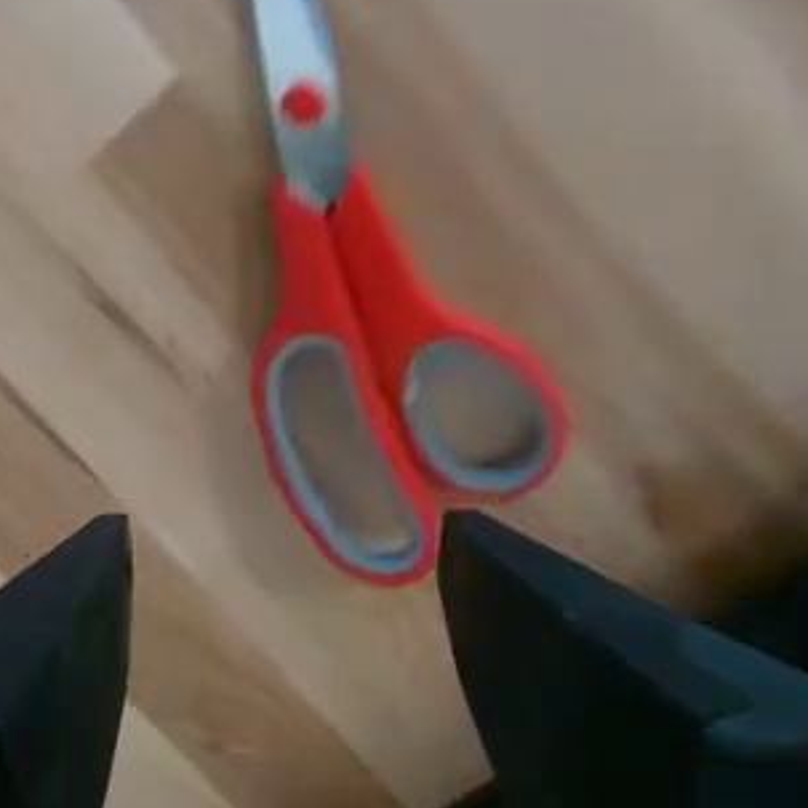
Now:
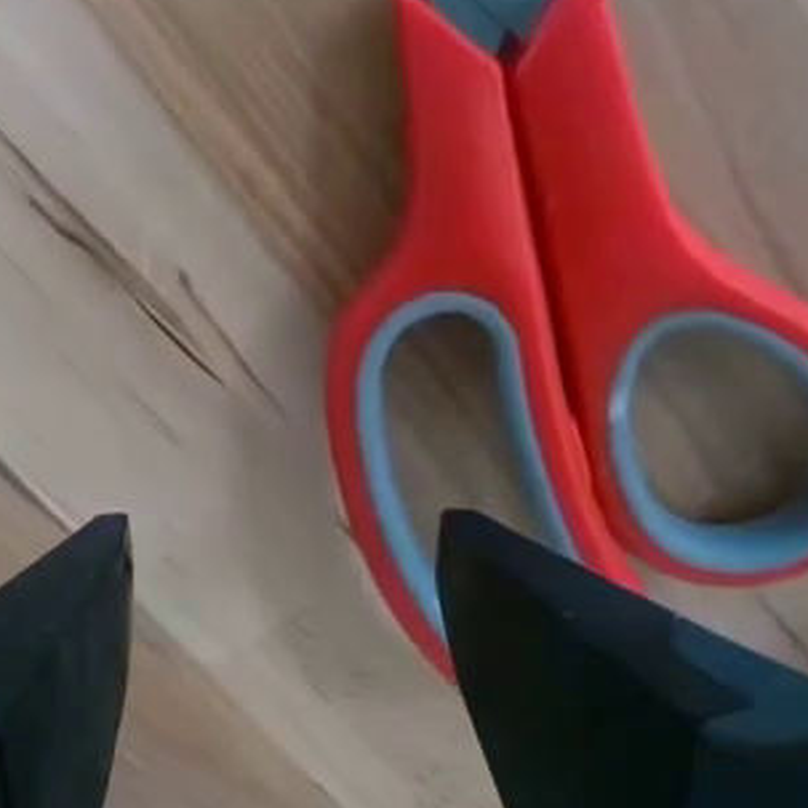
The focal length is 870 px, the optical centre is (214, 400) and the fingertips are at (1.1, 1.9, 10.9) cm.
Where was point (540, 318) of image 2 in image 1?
[361, 347]
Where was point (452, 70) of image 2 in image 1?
[300, 220]
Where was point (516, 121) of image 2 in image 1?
[334, 244]
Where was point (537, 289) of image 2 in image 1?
[357, 331]
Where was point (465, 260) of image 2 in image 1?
[316, 317]
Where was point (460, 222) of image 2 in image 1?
[310, 296]
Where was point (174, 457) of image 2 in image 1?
[172, 443]
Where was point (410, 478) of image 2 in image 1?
[301, 445]
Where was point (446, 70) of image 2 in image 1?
[297, 220]
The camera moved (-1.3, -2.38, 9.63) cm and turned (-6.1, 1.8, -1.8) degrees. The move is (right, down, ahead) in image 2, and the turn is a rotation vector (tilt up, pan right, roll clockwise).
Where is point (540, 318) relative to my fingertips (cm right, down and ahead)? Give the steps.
Same point in image 1: (361, 347)
Lens distortion: small
With the camera's turn undone = (361, 347) rotated by (6.1, -1.8, 1.8) degrees = (338, 258)
Shift in x = 338 - 540 = -202 px
Pixels from centre = 338 - 214 = 124 px
Depth = (focal length * move right - pixels from centre * move ahead) / shift = (870 * (-1.3) - 124 * 9.63) / (-202) = (-1131 - 1194.12) / (-202) = -2325.12 / (-202) = 11.5 cm
Right of the camera = (x - centre x) * depth / focal length = (540 - 214) * 11.5 / 870 = 4.3 cm
Down from the camera = (y - centre y) * depth / focal length = (318 - 400) * 11.5 / 870 = -1.1 cm
Offset = (right, down, depth) - fingertips = (4.3, -1.1, 11.5) - (1.1, 1.9, 10.9) = (3.2, -3.0, 0.6) cm
Would closing now pinch that exact spot? no
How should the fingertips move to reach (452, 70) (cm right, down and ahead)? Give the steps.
Same point in image 1: (300, 220)
Lens distortion: small
With the camera's turn undone = (300, 220) rotated by (6.1, -1.8, 1.8) degrees = (282, 124)
Shift in x = 282 - 452 = -170 px
Pixels from centre = 282 - 214 = 68 px
Depth = (focal length * move right - pixels from centre * move ahead) / shift = (870 * (-1.3) - 68 * 9.63) / (-170) = (-1131 - 654.84) / (-170) = -1785.84 / (-170) = 10.5 cm
Right of the camera = (x - centre x) * depth / focal length = (452 - 214) * 10.5 / 870 = 2.9 cm
Down from the camera = (y - centre y) * depth / focal length = (70 - 400) * 10.5 / 870 = -4.0 cm
Offset = (right, down, depth) - fingertips = (2.9, -4.0, 10.5) - (1.1, 1.9, 10.9) = (1.8, -5.9, -0.4) cm
Would closing now pinch that exact spot? no
